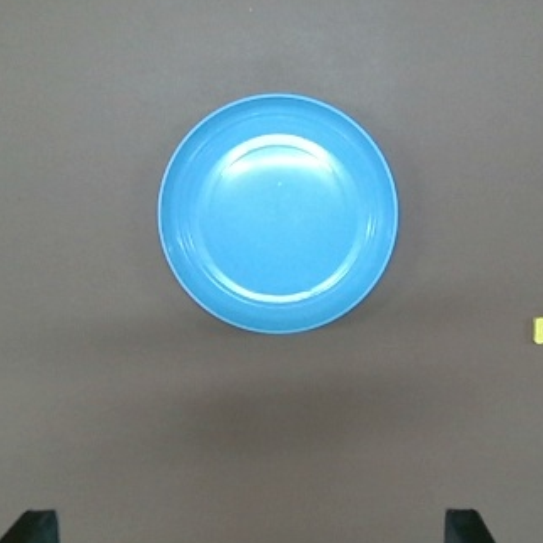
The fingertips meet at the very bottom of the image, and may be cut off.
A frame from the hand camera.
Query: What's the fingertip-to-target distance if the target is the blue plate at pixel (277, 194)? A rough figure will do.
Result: 41 cm, roughly.
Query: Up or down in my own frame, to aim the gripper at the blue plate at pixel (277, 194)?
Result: You'd move up.
